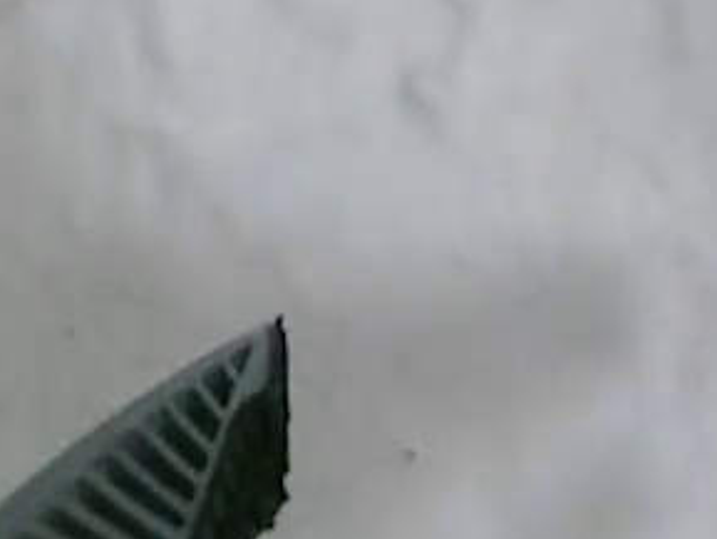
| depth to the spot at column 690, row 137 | 0.135 meters. |
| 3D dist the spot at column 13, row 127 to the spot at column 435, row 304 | 0.061 meters. |
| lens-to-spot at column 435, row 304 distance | 0.142 meters. |
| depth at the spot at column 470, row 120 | 0.139 meters. |
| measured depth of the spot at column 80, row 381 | 0.150 meters. |
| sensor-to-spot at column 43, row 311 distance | 0.151 meters. |
